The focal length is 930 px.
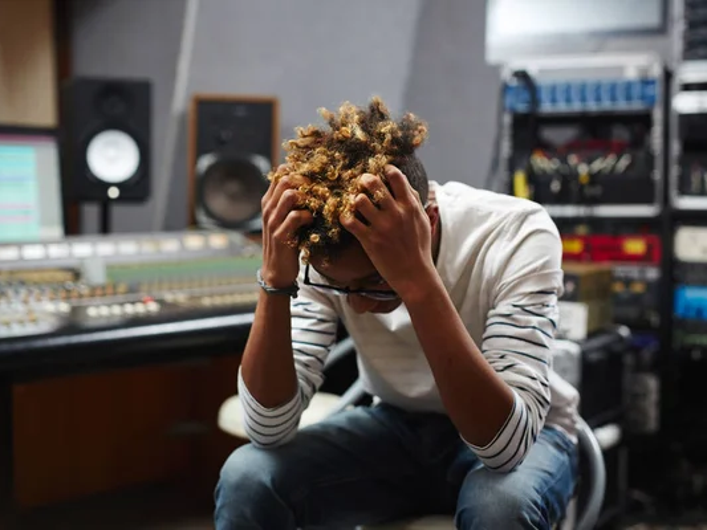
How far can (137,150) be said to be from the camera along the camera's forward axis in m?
2.73

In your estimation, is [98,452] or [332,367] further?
[98,452]

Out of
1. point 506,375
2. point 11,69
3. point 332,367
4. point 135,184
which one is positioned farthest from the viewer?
point 11,69

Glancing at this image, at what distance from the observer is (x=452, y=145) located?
135 inches

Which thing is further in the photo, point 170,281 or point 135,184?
point 135,184

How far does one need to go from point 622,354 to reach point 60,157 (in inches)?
62.3

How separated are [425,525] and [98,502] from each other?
1706 millimetres

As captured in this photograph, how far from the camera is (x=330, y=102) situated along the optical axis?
11.3 ft

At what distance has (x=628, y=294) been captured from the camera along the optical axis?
290cm

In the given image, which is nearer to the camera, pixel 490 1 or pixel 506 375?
pixel 506 375

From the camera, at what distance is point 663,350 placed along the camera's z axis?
2.87 metres

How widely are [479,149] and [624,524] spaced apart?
4.69 ft

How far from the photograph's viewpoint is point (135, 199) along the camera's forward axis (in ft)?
9.08

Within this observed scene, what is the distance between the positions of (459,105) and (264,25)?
78 cm

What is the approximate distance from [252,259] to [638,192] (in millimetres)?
1234

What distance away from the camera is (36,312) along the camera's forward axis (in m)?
1.91

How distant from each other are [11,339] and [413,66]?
7.00 feet

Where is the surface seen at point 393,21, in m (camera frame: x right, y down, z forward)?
(0.15, -0.89, 3.42)

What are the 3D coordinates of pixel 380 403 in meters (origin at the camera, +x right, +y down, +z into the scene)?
(0.04, 0.23, 1.52)

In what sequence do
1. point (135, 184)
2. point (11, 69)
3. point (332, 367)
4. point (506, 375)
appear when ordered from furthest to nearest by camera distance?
1. point (11, 69)
2. point (135, 184)
3. point (332, 367)
4. point (506, 375)

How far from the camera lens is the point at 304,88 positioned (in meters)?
3.44

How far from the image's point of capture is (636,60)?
2.87m

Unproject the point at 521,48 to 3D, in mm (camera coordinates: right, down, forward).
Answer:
(550, -709, 3035)
